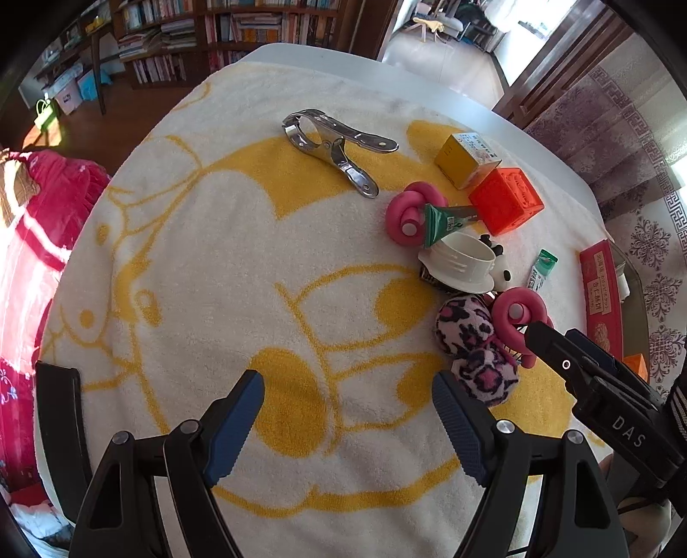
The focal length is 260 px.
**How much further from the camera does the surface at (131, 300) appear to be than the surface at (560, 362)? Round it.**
4 cm.

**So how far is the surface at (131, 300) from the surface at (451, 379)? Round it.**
22 cm.

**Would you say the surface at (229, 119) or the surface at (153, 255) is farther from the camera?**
The surface at (229, 119).

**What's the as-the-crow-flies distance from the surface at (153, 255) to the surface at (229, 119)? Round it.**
17 cm.

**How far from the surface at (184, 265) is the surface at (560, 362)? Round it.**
26 cm.

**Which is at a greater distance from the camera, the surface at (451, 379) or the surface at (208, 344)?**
The surface at (208, 344).

